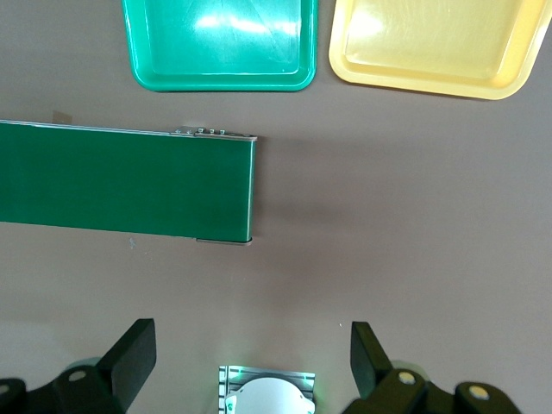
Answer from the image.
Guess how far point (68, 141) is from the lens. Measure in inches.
About 17.6 inches.
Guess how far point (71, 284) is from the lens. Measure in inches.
About 24.6 inches.
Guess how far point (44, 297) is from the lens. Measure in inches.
About 25.2 inches.
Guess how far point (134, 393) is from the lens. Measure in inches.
About 5.1 inches.
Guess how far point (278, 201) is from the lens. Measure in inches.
About 21.4 inches.
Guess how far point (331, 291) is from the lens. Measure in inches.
About 23.8 inches.
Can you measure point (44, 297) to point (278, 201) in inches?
About 19.6 inches.
